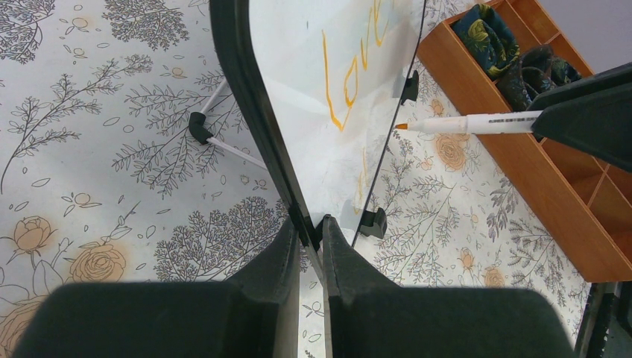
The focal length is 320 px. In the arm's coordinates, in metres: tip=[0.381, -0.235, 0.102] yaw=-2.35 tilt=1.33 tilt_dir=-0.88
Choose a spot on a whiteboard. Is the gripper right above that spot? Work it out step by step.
Whiteboard: pixel (335, 48)
Going straight down, the gripper lands at: (261, 259)
Gap right in the image ≈ -0.015 m (measured in the arm's xy plane; from this camera angle, the point appears right of the landing spot)
Gap up in the image ≈ 0.048 m
Image right, in the arm's axes = (cos(yaw), sin(yaw)) = (cos(-2.35), sin(-2.35)) = (-0.703, -0.711)
Image up, in the arm's axes = (-sin(yaw), cos(yaw)) = (0.711, -0.703)
Move = gap right × image right + gap up × image up = -0.015 × (-0.703, -0.711) + 0.048 × (0.711, -0.703) = (0.045, -0.023) m
Goal = tip + move = (0.381, -0.235) + (0.045, -0.023) = (0.426, -0.258) m
Distance to move = √(0.045² + (-0.023)²) = 0.051 m
Lined up (within 0.02 m)? 0.051 ≥ 0.02, so no
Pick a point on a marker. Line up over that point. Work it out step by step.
Marker: pixel (498, 123)
Going straight down, the gripper lands at: (261, 259)
Gap right in the image ≈ 0.077 m
Gap up in the image ≈ 0.046 m
Image right, in the arm's axes = (cos(yaw), sin(yaw)) = (cos(-2.35), sin(-2.35)) = (-0.703, -0.711)
Image up, in the arm's axes = (-sin(yaw), cos(yaw)) = (0.711, -0.703)
Move = gap right × image right + gap up × image up = 0.077 × (-0.703, -0.711) + 0.046 × (0.711, -0.703) = (-0.021, -0.087) m
Goal = tip + move = (0.381, -0.235) + (-0.021, -0.087) = (0.360, -0.322) m
Distance to move = √((-0.021)² + (-0.087)²) = 0.089 m
Lined up before the move (within 0.02 m)? 0.089 ≥ 0.02, so no
